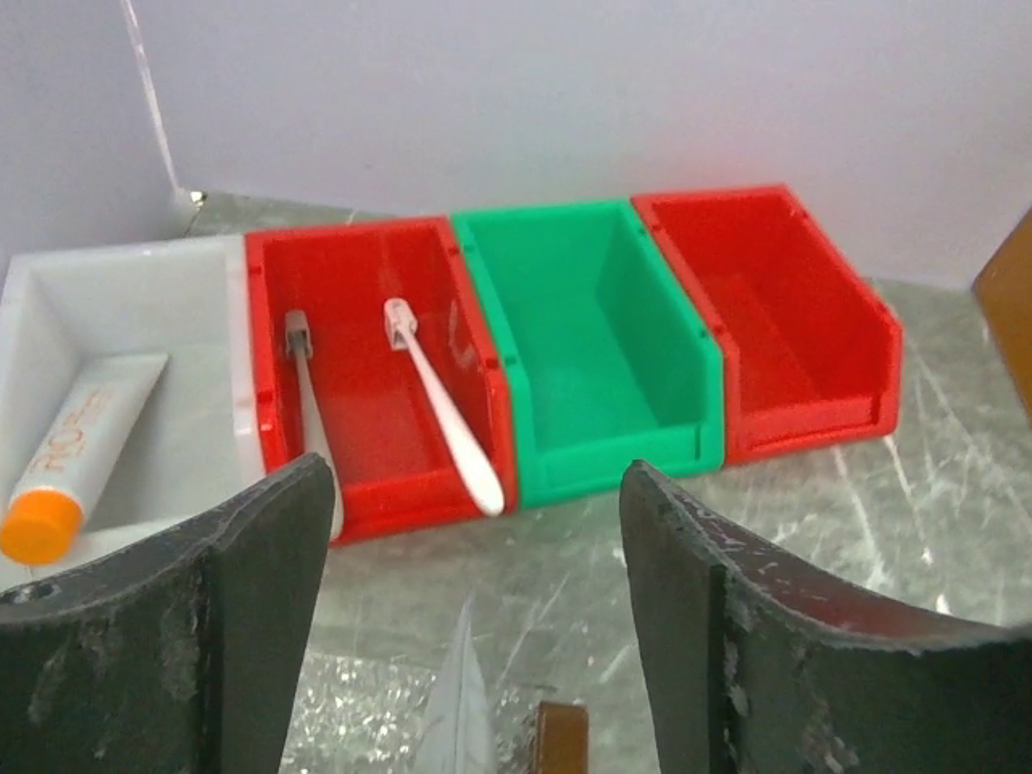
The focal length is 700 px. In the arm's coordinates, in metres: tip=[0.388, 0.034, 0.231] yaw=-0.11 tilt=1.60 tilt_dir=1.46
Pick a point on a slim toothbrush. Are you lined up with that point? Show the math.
Slim toothbrush: pixel (468, 458)
Where the gripper would land if it went straight down: (445, 745)
Error right in the image ≈ 0.003 m
Error up in the image ≈ 0.118 m
Image right, in the arm's axes = (cos(yaw), sin(yaw)) = (cos(-0.11), sin(-0.11)) = (0.994, -0.110)
Image up, in the arm's axes = (-sin(yaw), cos(yaw)) = (0.110, 0.994)
Move = error right · image right + error up · image up = 0.003 · (0.994, -0.110) + 0.118 · (0.110, 0.994) = (0.016, 0.117) m
Target = tip + move = (0.388, 0.034) + (0.016, 0.117) = (0.404, 0.151) m
Distance to move = √(0.016² + 0.117²) = 0.118 m
Lined up (within 0.02 m)? 0.118 ≥ 0.02, so no
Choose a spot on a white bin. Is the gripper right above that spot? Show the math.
White bin: pixel (136, 297)
Where the gripper would land if it went straight down: (445, 745)
Error right in the image ≈ -0.192 m
Error up in the image ≈ 0.215 m
Image right, in the arm's axes = (cos(yaw), sin(yaw)) = (cos(-0.11), sin(-0.11)) = (0.994, -0.110)
Image up, in the arm's axes = (-sin(yaw), cos(yaw)) = (0.110, 0.994)
Move = error right · image right + error up · image up = -0.192 · (0.994, -0.110) + 0.215 · (0.110, 0.994) = (-0.167, 0.235) m
Target = tip + move = (0.388, 0.034) + (-0.167, 0.235) = (0.221, 0.269) m
Distance to move = √((-0.167)² + 0.235²) = 0.288 m
Lined up (within 0.02 m)? 0.288 ≥ 0.02, so no
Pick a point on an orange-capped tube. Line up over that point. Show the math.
Orange-capped tube: pixel (60, 487)
Where the gripper would land if it went straight down: (445, 745)
Error right in the image ≈ -0.175 m
Error up in the image ≈ 0.080 m
Image right, in the arm's axes = (cos(yaw), sin(yaw)) = (cos(-0.11), sin(-0.11)) = (0.994, -0.110)
Image up, in the arm's axes = (-sin(yaw), cos(yaw)) = (0.110, 0.994)
Move = error right · image right + error up · image up = -0.175 · (0.994, -0.110) + 0.080 · (0.110, 0.994) = (-0.165, 0.099) m
Target = tip + move = (0.388, 0.034) + (-0.165, 0.099) = (0.223, 0.133) m
Distance to move = √((-0.165)² + 0.099²) = 0.192 m
Lined up to begin with (within 0.02 m)? 0.192 ≥ 0.02, so no
